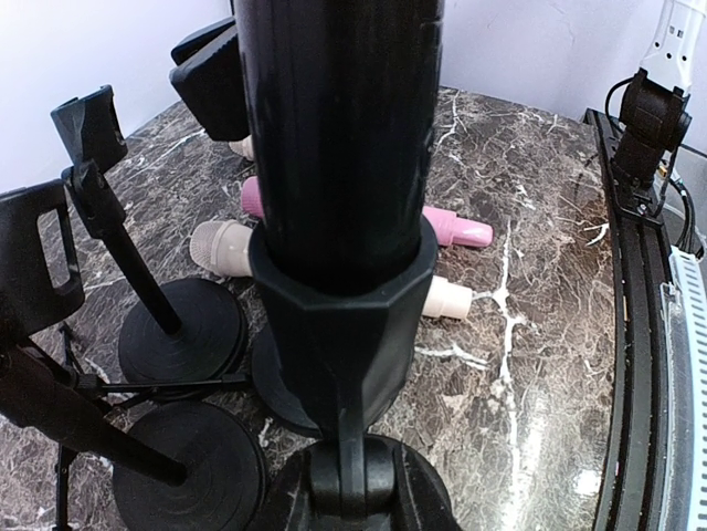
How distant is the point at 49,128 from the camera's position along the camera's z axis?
421mm

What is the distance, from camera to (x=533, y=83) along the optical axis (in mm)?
568

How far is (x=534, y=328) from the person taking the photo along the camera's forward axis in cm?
27.6

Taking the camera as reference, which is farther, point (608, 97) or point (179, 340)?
point (608, 97)

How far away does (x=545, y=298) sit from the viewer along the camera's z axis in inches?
11.58

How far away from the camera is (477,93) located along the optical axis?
56.6 centimetres

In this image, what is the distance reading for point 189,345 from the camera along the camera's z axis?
0.854 feet

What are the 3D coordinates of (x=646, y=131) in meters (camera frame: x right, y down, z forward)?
(0.348, -0.156, 0.320)

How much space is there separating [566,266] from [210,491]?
1.128 feet

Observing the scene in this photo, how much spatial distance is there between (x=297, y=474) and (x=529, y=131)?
54.9 cm

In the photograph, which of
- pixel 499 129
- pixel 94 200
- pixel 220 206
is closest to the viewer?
pixel 94 200

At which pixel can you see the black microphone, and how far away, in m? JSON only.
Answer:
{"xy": [343, 133], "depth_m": 0.050}

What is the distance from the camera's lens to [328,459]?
0.075 meters

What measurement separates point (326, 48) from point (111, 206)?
0.184 m

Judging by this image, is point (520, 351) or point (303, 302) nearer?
point (303, 302)

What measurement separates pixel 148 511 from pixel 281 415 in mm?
111

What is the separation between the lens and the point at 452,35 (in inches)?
22.29

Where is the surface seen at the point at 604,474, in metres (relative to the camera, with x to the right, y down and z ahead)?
(0.181, 0.144, 0.193)
